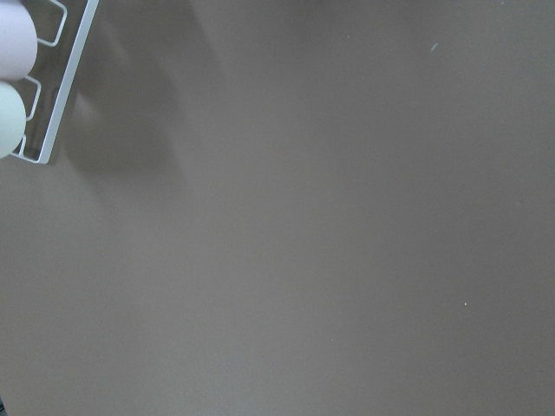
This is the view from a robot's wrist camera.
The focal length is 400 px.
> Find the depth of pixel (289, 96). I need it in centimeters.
Pixel (289, 96) sits about 40.6 centimeters away.
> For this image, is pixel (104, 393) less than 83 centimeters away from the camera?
Yes.
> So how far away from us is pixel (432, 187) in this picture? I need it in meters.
Roughly 0.387 meters from the viewpoint.
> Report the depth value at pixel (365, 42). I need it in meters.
Roughly 0.393 meters from the viewpoint.
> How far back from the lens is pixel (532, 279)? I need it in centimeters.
About 37.5 centimeters.
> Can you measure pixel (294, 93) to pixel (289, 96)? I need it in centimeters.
Estimated: 0.6 centimeters.
